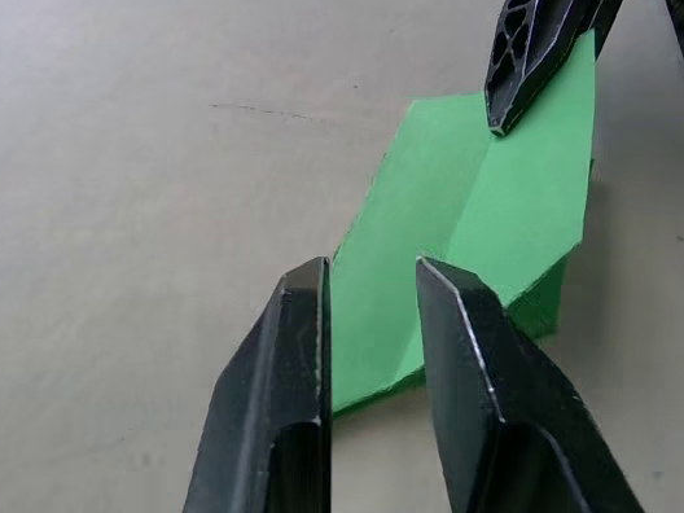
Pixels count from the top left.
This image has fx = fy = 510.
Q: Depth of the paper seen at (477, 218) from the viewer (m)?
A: 0.169 metres
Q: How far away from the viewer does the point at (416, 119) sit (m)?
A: 0.201 metres
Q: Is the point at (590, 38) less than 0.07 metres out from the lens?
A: no
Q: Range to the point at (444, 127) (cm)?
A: 19.8 centimetres
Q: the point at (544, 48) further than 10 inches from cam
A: no
